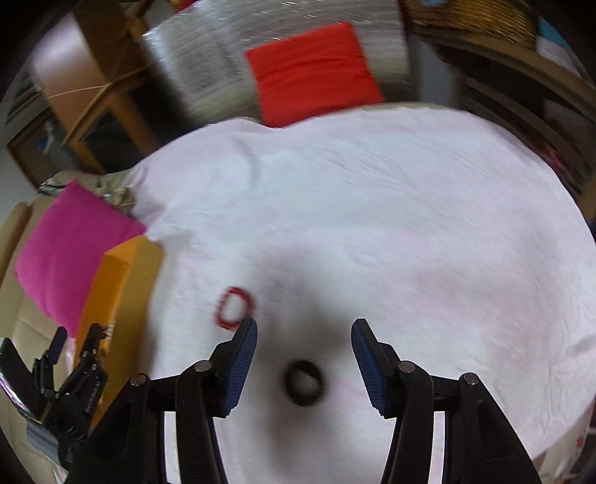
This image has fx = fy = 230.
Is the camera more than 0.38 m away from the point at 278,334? nope
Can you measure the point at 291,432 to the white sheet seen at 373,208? 0.289 m
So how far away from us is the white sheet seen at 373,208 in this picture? 0.295 m
